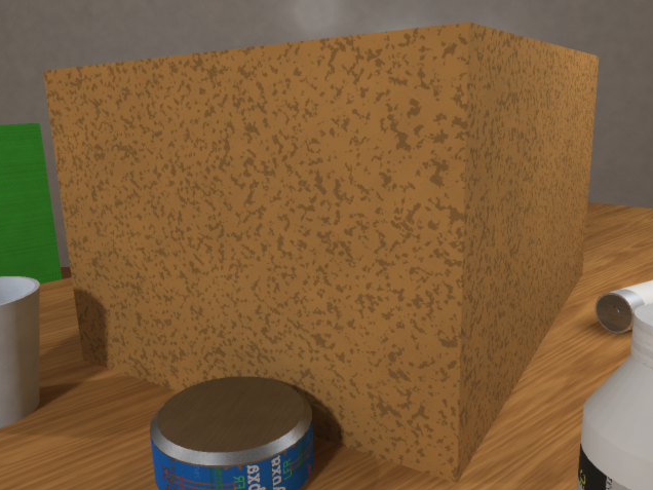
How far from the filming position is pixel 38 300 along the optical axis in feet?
1.202

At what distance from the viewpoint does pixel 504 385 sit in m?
0.370

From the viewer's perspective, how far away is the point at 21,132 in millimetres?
1644

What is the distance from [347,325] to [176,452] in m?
0.107

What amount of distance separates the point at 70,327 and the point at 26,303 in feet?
0.589

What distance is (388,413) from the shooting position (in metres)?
0.312

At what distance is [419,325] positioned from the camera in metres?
0.290

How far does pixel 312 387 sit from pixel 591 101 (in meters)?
0.411

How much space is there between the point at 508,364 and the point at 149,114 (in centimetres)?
27.3

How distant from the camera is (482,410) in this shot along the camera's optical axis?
328 millimetres

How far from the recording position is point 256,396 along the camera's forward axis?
0.318 meters

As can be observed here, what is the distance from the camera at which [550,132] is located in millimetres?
416

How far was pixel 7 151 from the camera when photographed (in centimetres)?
162.8

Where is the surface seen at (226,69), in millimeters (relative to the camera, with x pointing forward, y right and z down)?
(315, -55, -96)

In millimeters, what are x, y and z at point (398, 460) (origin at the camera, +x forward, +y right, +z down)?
(315, 38, 115)

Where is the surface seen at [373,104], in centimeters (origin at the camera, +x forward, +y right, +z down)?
(27.6, 2.2, -6.6)

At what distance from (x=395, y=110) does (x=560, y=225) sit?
269mm
